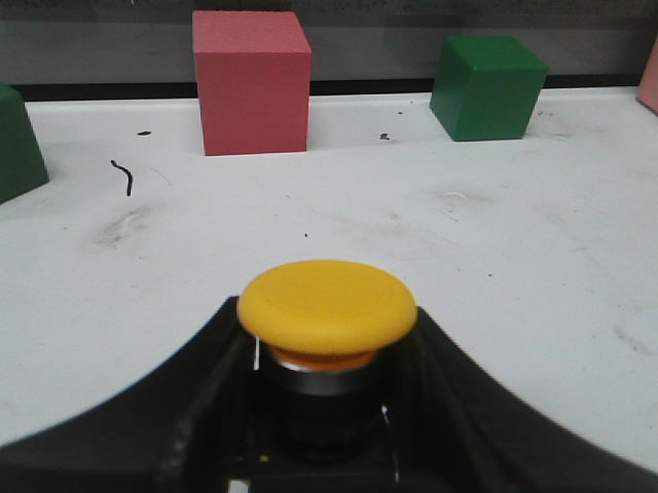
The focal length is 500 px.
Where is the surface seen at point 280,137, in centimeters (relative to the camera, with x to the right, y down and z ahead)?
(-2.9, -5.0, 29.0)

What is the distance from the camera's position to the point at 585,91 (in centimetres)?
39.4

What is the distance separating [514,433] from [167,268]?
0.180 meters

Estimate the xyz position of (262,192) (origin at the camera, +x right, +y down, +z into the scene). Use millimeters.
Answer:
(-36, -17, 267)

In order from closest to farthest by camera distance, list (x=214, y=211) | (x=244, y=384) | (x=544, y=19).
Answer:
(x=244, y=384), (x=214, y=211), (x=544, y=19)

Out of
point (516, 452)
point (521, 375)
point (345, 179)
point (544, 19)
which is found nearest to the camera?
point (516, 452)

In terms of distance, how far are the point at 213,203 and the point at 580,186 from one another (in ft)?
0.683

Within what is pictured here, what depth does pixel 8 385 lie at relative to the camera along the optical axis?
17.3cm

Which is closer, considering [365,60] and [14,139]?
[14,139]

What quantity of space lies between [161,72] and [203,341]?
0.925ft

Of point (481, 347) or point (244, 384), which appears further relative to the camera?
point (481, 347)

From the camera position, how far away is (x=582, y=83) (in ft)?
1.329

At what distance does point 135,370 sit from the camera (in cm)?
18.1

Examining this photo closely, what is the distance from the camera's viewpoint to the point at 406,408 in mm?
99

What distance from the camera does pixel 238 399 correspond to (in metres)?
0.096

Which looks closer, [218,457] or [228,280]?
[218,457]

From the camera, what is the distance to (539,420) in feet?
0.238

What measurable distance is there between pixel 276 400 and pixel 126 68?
0.291 metres

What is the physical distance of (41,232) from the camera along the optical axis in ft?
0.760

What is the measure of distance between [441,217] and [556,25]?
19.6 centimetres

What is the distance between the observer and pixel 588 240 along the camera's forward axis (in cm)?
25.7

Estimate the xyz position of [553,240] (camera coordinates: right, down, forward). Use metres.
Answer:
(0.112, 0.009, 0.255)

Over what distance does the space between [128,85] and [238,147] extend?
10.6 centimetres
